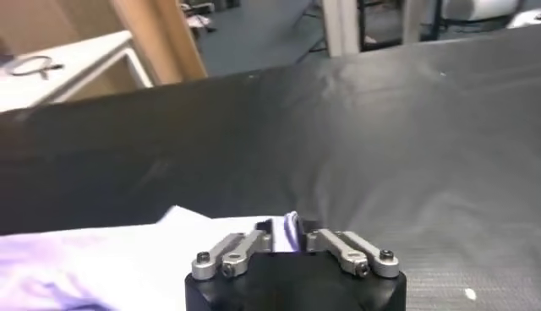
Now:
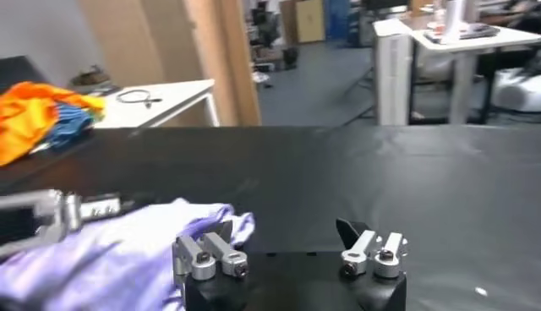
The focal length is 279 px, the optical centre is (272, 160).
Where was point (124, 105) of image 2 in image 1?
[17, 79]
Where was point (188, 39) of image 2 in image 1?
out of view
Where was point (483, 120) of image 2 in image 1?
[435, 36]
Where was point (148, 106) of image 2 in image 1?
[45, 77]
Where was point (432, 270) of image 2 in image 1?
[401, 262]
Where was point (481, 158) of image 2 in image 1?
[446, 83]
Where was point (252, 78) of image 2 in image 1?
[188, 23]
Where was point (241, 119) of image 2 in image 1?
[184, 74]
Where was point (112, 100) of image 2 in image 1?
[2, 75]
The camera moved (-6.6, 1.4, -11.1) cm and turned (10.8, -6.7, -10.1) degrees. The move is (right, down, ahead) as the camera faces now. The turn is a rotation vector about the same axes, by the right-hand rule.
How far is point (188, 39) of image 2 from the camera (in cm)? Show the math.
Match in image 1: out of view, so can't triangulate
Depth by eye: about 197.4 cm
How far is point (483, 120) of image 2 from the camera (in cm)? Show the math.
Match in image 1: (435, 36)
Lens distortion: small
With the camera's turn undone = (435, 36) rotated by (-10.8, 6.7, 10.1) degrees = (487, 120)
Shift in x = 487 - 483 = 4 px, too small to triangulate
Depth by eye: about 201.6 cm
